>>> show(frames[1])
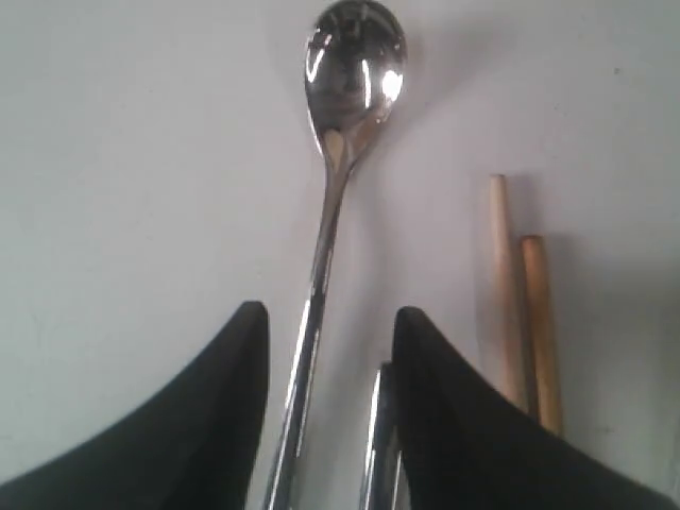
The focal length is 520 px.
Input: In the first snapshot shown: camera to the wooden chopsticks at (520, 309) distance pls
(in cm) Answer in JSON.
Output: {"value_cm": 15.6}
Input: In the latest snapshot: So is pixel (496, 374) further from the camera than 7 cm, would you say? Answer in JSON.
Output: {"value": true}
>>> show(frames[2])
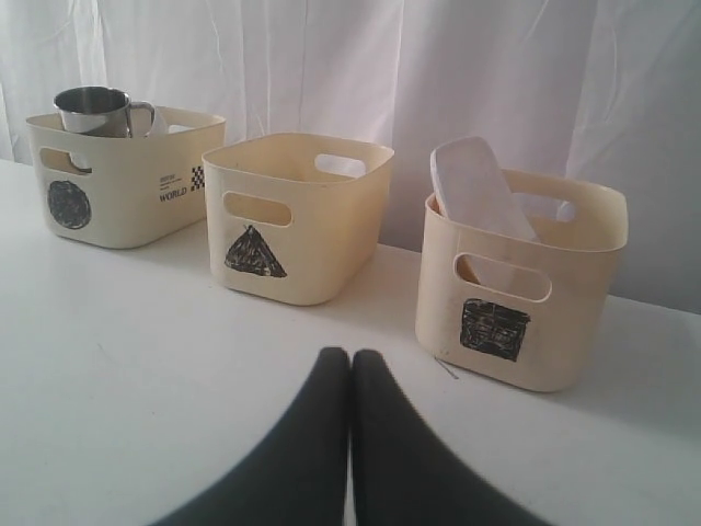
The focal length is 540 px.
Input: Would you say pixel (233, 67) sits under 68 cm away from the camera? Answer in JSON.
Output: {"value": false}
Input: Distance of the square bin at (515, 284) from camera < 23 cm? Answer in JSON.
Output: {"value": false}
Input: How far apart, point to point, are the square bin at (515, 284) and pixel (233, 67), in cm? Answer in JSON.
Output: {"value_cm": 61.9}
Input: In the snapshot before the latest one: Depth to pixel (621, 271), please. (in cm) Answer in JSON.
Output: {"value_cm": 15.8}
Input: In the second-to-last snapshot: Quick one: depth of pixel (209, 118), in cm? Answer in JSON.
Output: {"value_cm": 16.6}
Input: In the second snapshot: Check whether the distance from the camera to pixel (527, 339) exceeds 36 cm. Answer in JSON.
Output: {"value": true}
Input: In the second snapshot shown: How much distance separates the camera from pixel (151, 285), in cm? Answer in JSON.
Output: {"value_cm": 61.5}
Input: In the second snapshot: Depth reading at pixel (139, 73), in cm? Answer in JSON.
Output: {"value_cm": 96.0}
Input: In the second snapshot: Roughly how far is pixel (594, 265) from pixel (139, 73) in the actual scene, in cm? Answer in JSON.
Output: {"value_cm": 83.7}
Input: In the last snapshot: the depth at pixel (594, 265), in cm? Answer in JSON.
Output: {"value_cm": 42.2}
